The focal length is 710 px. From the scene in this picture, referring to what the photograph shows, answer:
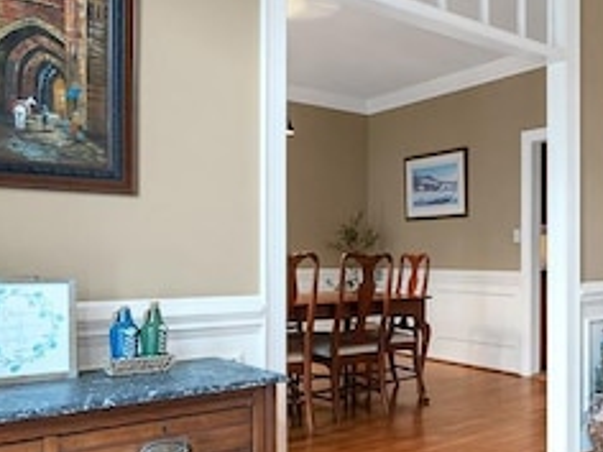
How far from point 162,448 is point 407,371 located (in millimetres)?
4307

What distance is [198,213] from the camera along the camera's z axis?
2.37 m

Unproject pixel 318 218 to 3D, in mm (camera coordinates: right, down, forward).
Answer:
(231, -60, 7119)

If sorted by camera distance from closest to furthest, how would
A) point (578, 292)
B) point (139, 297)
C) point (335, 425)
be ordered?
1. point (139, 297)
2. point (578, 292)
3. point (335, 425)

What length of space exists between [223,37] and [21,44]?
0.57 m

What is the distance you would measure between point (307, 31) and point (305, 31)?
0.07ft

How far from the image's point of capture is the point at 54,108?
218 centimetres

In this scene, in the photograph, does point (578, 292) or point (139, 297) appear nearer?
point (139, 297)

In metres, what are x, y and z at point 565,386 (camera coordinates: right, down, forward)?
(1.33, 0.81, 3.32)

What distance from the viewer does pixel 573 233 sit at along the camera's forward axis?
3366 mm

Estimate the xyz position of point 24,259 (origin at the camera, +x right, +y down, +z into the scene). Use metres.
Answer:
(-0.70, 0.10, 2.13)

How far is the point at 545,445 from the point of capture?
11.7ft

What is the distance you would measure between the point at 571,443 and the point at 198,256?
2132 mm

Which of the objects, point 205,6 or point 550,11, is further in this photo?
point 550,11

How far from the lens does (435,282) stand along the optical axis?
21.8ft

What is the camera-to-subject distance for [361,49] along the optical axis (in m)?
5.82

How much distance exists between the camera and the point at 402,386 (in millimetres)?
5471

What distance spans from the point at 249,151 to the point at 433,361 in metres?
4.72

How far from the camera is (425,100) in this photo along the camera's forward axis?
22.3 ft

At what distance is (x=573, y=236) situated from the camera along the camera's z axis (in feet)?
11.0

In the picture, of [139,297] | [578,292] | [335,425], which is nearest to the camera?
[139,297]

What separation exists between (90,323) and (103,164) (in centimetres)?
45

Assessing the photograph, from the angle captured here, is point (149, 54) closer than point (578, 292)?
Yes
